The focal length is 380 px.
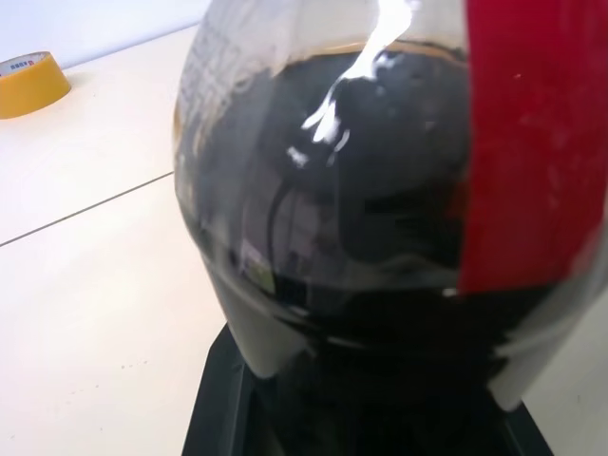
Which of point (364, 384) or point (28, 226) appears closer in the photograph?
point (364, 384)

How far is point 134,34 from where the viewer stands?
0.502 m

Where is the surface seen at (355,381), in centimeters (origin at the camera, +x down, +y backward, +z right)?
(2.9, -7.4, 1.1)

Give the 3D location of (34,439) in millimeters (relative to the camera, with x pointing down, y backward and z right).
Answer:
(71, -128, -92)

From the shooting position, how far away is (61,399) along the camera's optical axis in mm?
138

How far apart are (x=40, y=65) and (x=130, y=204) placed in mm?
284

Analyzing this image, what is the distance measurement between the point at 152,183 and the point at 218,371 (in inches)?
7.56

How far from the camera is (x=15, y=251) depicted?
0.213m

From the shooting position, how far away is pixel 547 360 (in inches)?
3.81

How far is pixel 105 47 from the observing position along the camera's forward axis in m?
0.497

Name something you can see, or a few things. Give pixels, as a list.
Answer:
- drink (380, 189)

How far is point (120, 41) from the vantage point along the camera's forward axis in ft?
1.639

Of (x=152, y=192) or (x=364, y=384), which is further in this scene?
(x=152, y=192)

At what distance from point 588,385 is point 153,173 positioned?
0.242 m

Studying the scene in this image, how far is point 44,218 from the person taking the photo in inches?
9.17

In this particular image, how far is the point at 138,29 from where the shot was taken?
50.1 cm

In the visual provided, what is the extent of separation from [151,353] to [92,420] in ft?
0.092
